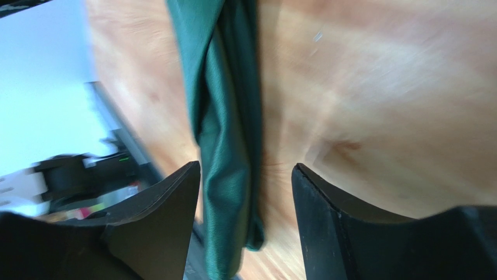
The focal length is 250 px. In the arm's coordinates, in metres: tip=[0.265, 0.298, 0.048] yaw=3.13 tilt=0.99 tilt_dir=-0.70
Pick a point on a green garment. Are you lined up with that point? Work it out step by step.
Green garment: pixel (214, 22)
Where the gripper would land, going straight down: (286, 152)
Error right in the picture ≈ -0.040 m
Error up in the picture ≈ 0.085 m
Picture right, in the arm's axes = (cos(yaw), sin(yaw)) = (cos(3.13), sin(3.13)) = (-1.000, 0.012)
Picture up, in the arm's axes = (-sin(yaw), cos(yaw)) = (-0.012, -1.000)
Move = error right * picture right + error up * picture up = -0.040 * (-1.000, 0.012) + 0.085 * (-0.012, -1.000) = (0.039, -0.085) m
Target = tip + move = (0.265, 0.298) + (0.039, -0.085) = (0.304, 0.213) m
Distance to move = sqrt(0.039^2 + (-0.085)^2) = 0.094 m
Lined up (within 0.02 m)? 0.094 >= 0.02, so no
